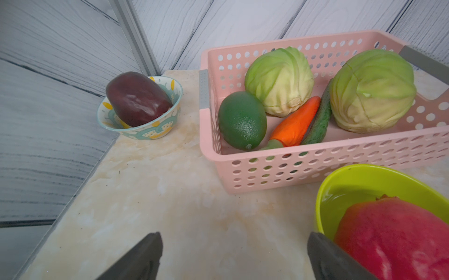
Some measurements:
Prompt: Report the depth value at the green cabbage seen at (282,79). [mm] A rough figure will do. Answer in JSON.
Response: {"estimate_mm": 195}

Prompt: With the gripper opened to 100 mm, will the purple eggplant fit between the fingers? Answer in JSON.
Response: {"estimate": true}

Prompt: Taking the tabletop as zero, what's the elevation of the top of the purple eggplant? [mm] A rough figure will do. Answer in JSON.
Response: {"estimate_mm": 79}

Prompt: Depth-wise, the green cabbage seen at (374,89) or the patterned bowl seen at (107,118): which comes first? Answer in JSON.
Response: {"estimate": "green cabbage"}

